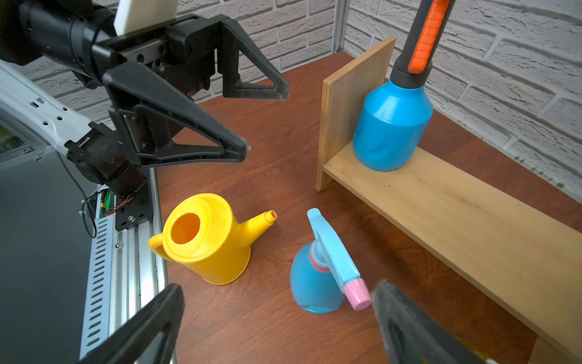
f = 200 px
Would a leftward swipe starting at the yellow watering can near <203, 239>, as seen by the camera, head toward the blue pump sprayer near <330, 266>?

no

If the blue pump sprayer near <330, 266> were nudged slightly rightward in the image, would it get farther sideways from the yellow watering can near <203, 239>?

yes

